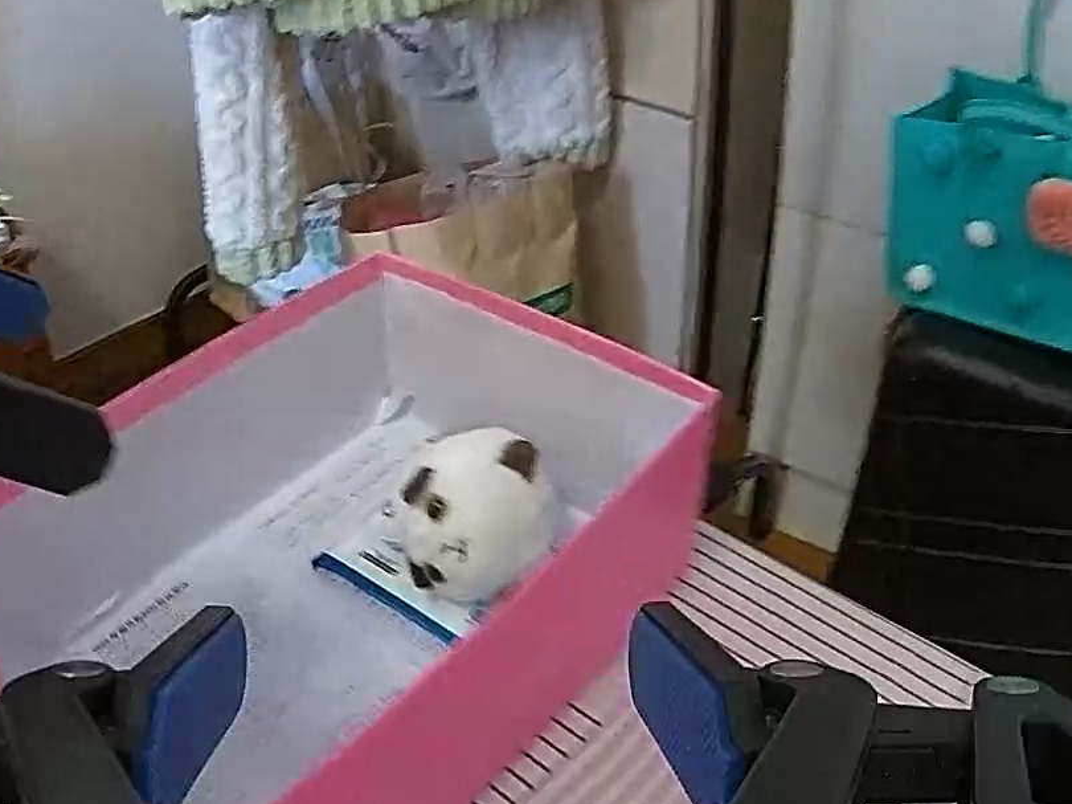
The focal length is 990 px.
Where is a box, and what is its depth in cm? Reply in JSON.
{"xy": [369, 733], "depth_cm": 27.8}
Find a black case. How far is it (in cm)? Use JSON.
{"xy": [1025, 493], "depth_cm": 80.0}
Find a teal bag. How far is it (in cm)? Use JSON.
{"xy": [1039, 217], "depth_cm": 70.3}
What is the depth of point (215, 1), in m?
0.872
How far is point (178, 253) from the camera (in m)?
1.675
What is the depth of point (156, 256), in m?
1.643
